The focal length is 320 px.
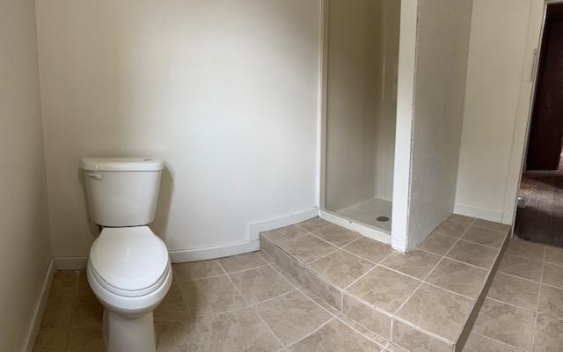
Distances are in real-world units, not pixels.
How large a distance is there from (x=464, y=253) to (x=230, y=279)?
4.86 ft

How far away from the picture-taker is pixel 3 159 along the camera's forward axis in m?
1.22

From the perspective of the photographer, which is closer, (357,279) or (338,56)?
(357,279)

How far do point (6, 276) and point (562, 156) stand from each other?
8.61 meters

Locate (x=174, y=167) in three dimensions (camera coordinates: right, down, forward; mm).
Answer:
(-686, -54, 2082)

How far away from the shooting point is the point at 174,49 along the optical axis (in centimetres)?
197

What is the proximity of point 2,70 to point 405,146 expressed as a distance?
195 cm

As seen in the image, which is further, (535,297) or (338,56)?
(338,56)

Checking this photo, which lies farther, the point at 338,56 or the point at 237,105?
the point at 338,56

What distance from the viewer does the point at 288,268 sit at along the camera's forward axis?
2080 millimetres

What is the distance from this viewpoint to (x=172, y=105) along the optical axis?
2018 mm

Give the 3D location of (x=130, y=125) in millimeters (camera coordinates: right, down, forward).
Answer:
(-911, -305, 1959)

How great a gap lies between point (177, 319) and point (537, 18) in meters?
2.99

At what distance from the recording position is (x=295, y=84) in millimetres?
2428

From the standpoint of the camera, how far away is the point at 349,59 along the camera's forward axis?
284cm

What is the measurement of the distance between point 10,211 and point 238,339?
1098 millimetres

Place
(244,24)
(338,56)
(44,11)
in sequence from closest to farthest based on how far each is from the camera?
1. (44,11)
2. (244,24)
3. (338,56)

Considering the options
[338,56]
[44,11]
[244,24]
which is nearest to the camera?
[44,11]

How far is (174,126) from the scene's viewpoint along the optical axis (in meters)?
2.04

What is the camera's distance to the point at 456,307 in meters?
1.53

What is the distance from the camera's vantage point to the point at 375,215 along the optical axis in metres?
2.94

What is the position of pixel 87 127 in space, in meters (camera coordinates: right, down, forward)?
(-1.13, -0.29, 1.90)

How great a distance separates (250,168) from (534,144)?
5.17 metres
